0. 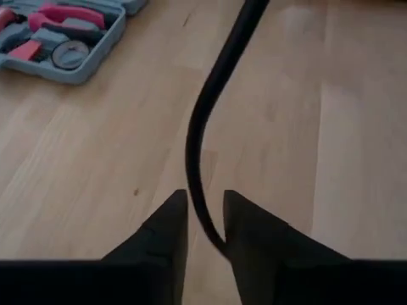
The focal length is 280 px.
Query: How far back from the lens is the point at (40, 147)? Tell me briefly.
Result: Looks like 249 mm.
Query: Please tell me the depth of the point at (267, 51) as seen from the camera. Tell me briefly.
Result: About 328 mm from the camera.
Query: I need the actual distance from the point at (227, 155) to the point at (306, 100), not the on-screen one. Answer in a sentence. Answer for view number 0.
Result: It's about 106 mm.
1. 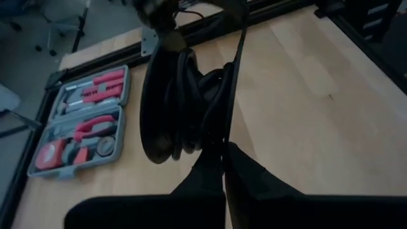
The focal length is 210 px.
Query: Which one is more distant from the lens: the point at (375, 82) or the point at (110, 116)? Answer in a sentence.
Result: The point at (110, 116) is further.
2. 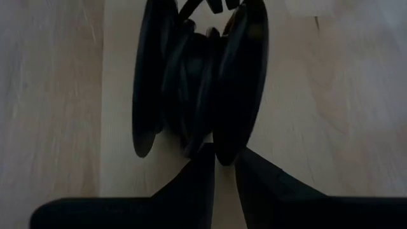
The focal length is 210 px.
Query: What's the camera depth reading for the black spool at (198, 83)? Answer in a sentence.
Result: Its depth is about 76 mm.
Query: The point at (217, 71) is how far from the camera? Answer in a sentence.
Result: It's about 74 mm away.
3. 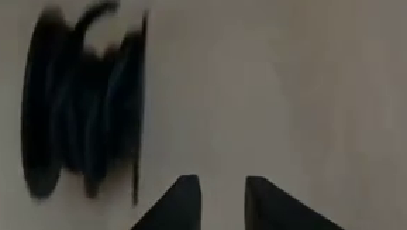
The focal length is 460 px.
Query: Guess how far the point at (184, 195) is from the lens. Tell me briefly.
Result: 91 mm.
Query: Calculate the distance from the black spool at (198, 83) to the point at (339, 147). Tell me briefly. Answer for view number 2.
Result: ~100 mm
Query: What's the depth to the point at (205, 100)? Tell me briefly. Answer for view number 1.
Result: Looks like 111 mm.
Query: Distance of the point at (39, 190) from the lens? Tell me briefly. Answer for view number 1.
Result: Roughly 407 mm from the viewpoint.
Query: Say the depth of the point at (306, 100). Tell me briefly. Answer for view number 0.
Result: Approximately 291 mm.
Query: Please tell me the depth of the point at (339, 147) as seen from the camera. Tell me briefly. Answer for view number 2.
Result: Close to 122 mm.
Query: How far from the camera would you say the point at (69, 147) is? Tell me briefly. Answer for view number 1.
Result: 420 mm from the camera.
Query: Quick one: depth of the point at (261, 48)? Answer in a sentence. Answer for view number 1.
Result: It's about 444 mm away.
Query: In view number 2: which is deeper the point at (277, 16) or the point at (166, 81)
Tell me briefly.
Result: Probably the point at (277, 16).
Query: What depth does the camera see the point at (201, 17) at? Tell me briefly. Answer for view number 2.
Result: Depth: 135 mm.
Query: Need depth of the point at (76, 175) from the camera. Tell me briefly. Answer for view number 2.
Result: Close to 97 mm.
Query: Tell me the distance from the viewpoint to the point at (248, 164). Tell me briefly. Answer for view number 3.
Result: About 190 mm from the camera.
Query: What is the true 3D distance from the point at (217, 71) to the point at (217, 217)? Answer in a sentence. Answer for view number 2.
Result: That's roughly 70 mm.
